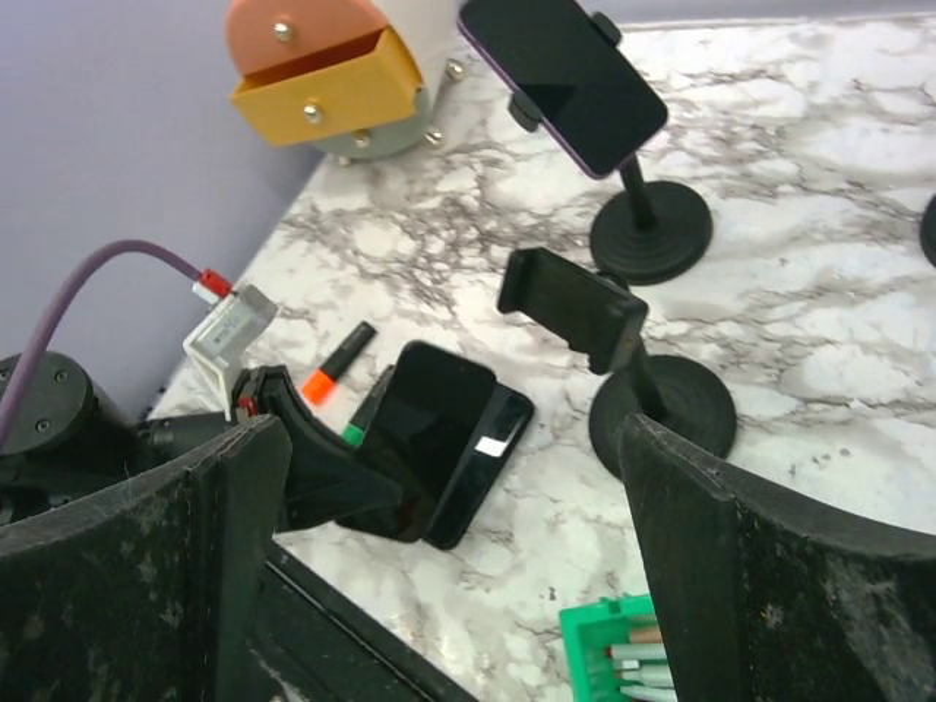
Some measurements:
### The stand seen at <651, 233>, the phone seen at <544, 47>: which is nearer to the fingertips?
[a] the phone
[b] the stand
a

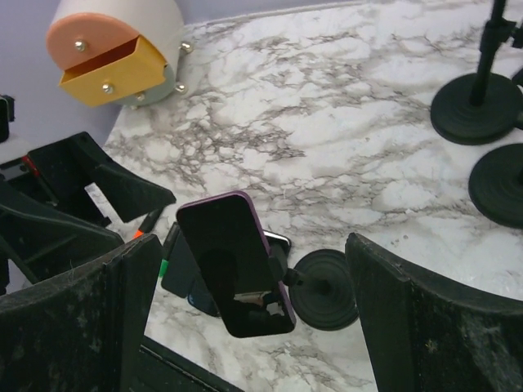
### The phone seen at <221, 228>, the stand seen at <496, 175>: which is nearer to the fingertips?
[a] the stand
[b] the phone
b

